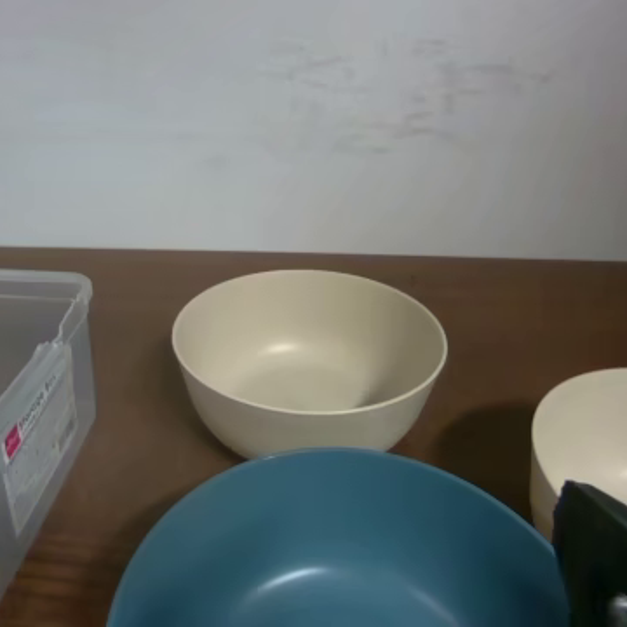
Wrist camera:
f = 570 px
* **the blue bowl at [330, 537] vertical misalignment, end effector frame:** Down: 13.4 centimeters
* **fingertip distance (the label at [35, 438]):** 22.0 centimeters
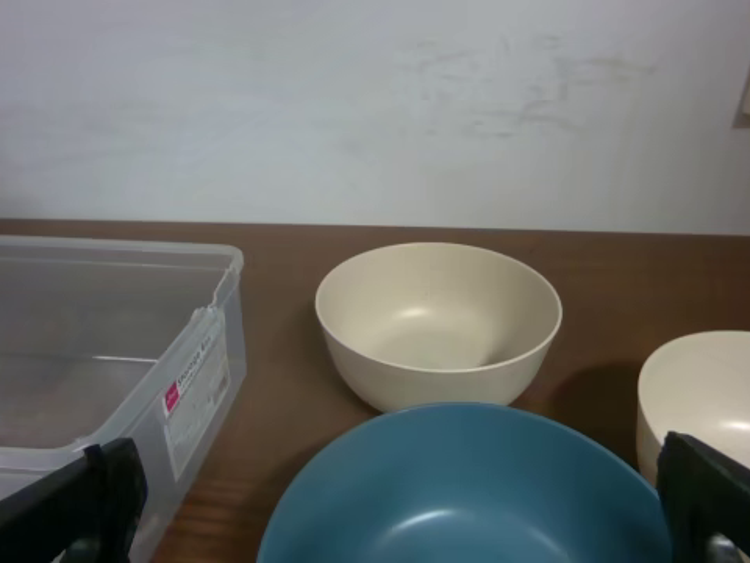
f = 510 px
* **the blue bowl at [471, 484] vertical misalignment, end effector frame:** Down: 13.5 centimeters
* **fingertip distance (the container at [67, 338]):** 39.4 centimeters
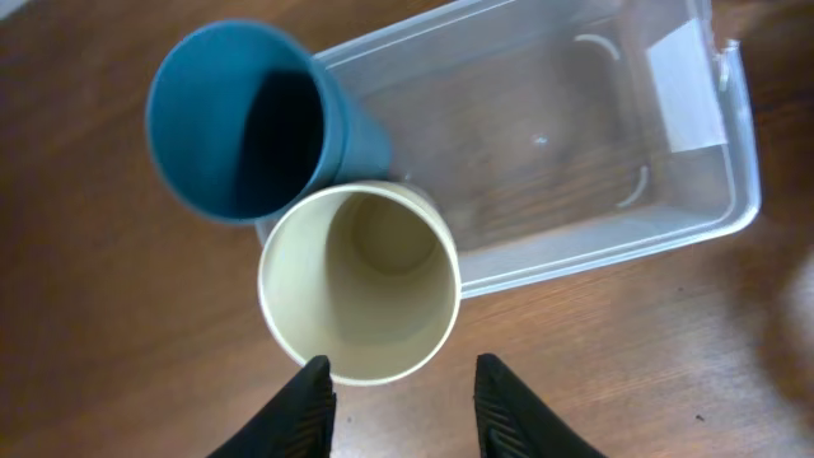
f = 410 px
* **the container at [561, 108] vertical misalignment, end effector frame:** Up: 1.1 centimeters
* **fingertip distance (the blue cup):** 21.7 centimeters
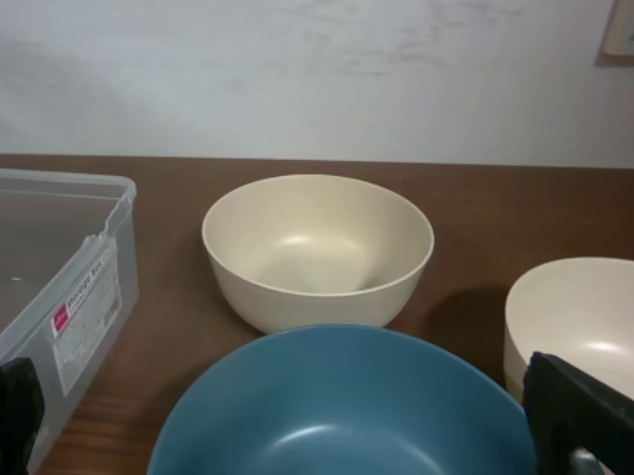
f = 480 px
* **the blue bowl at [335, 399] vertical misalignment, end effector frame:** Down: 13.4 centimeters
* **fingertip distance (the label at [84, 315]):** 21.6 centimeters
